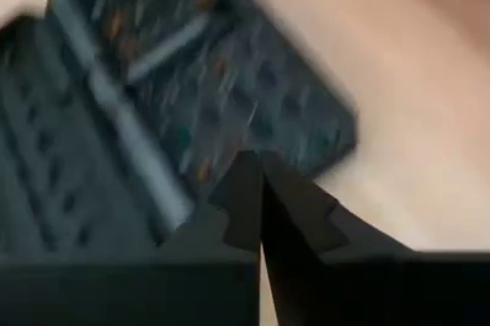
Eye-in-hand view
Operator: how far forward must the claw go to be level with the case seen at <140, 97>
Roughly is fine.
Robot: 86 mm.
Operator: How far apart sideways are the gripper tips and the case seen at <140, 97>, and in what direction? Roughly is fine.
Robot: Left: 50 mm.
